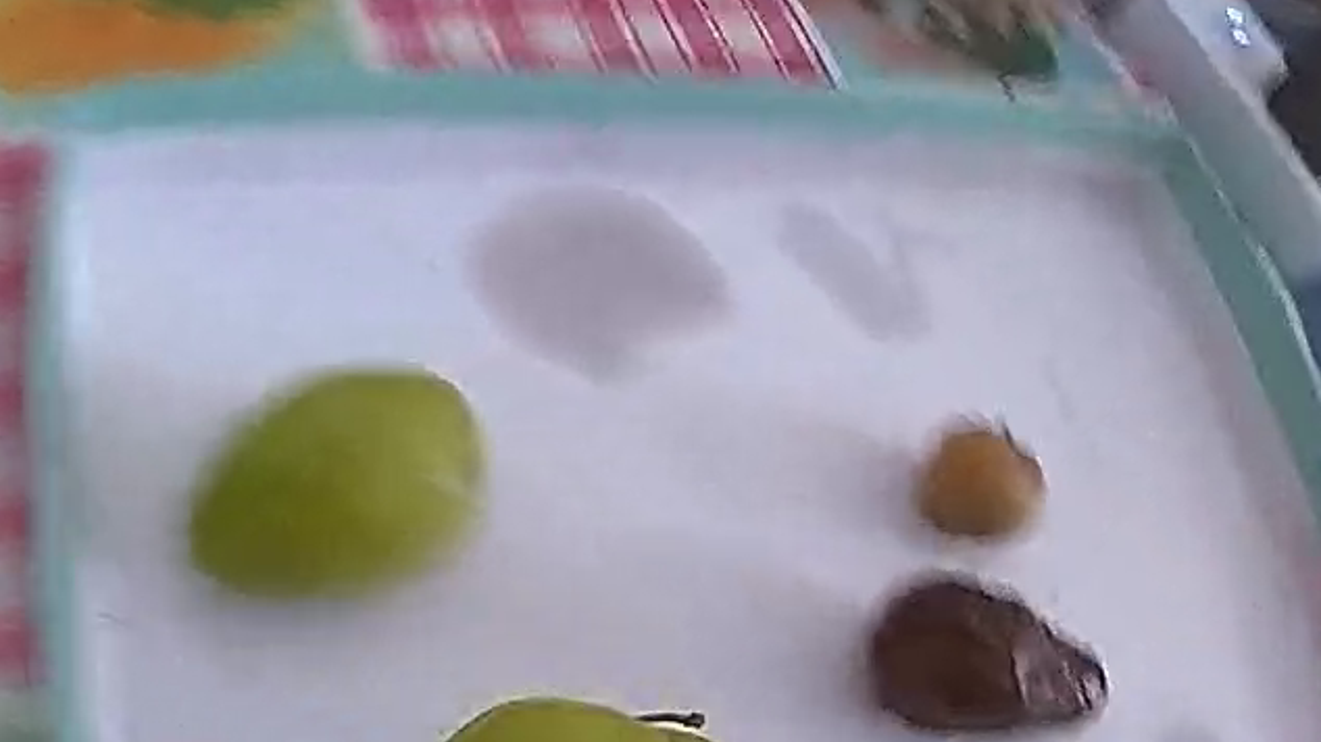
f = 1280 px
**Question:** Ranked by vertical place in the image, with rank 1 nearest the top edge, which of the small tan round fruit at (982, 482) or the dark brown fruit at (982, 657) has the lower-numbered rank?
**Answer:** The small tan round fruit

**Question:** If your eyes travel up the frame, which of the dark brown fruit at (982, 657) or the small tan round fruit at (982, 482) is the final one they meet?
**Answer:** The small tan round fruit

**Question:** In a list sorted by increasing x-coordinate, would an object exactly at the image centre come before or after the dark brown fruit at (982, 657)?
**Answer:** Before

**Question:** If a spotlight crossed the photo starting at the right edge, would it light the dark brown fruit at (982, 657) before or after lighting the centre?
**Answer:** Before

